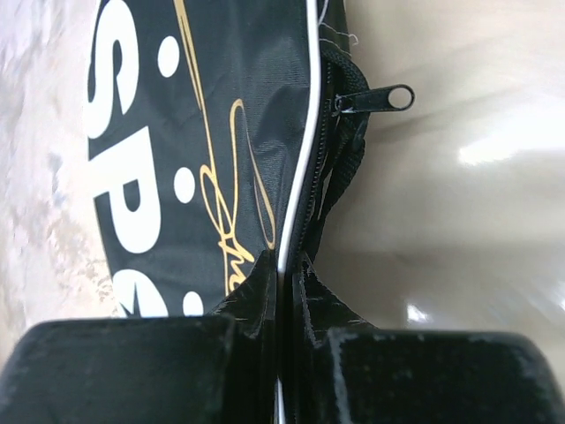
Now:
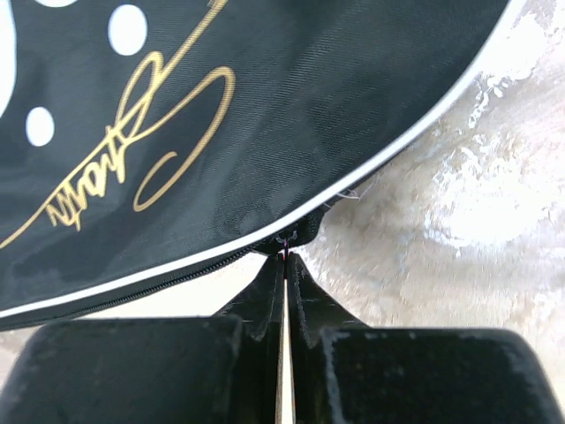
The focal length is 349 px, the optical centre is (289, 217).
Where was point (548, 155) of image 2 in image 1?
out of view
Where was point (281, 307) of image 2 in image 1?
on the gripper
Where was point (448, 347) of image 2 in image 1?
on the gripper
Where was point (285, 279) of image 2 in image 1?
on the gripper
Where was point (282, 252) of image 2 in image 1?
moved
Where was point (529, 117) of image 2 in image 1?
out of view
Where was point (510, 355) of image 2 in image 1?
on the gripper
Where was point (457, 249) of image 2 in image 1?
out of view
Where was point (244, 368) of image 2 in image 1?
on the gripper
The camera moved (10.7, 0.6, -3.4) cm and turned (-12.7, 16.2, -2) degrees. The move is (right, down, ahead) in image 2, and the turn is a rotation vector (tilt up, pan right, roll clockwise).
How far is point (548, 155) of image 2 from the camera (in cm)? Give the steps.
In image 1: out of view, so can't triangulate
Estimated depth ≈ 13.3 cm
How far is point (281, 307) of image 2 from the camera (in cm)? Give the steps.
In image 1: it moves with the camera, so can't triangulate
Estimated depth ≈ 8.7 cm
